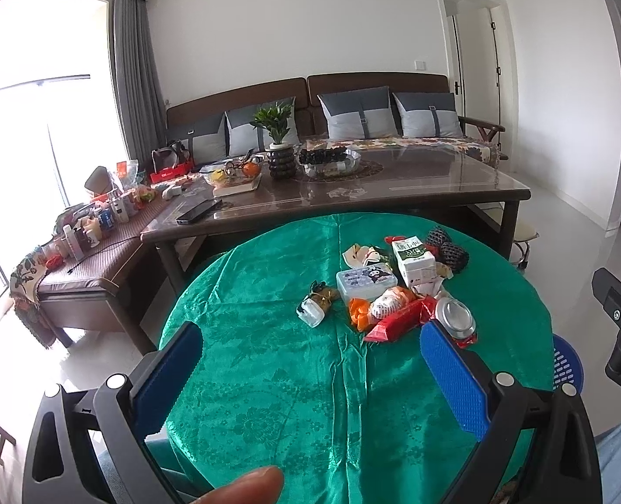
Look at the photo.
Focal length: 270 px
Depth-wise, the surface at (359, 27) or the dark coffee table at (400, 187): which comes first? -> dark coffee table at (400, 187)
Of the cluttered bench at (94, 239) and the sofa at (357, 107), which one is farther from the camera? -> sofa
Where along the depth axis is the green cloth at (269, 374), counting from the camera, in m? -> 0.322
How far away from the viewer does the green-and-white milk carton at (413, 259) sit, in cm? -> 36.3
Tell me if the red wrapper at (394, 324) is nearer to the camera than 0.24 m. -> No
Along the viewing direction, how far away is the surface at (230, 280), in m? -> 0.511
